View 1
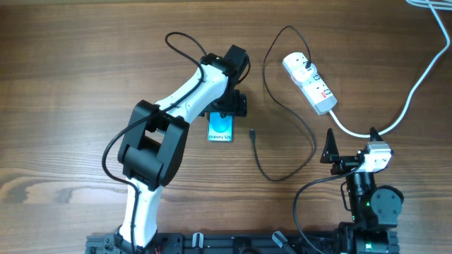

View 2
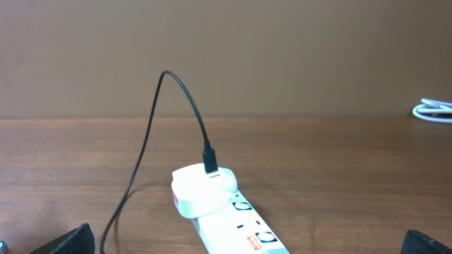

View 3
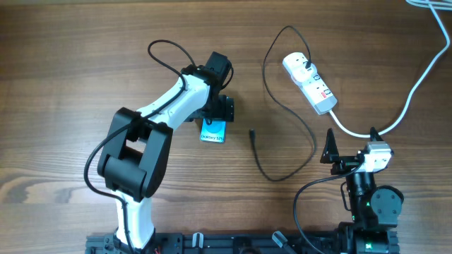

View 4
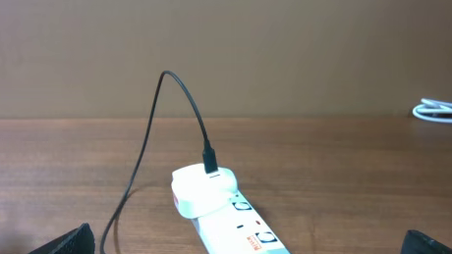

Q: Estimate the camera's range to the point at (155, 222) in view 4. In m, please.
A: 0.377 m
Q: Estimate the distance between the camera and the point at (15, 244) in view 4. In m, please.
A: 0.358 m
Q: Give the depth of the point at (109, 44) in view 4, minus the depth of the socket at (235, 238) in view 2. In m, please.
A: 0.299 m
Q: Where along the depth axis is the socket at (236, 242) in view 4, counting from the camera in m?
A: 0.305 m
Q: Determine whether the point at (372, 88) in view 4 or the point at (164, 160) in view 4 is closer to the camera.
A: The point at (164, 160) in view 4
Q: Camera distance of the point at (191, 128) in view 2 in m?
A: 0.602 m
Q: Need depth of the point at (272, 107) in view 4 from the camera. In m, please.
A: 0.636 m
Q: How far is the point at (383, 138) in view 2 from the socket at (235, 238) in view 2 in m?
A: 0.349 m
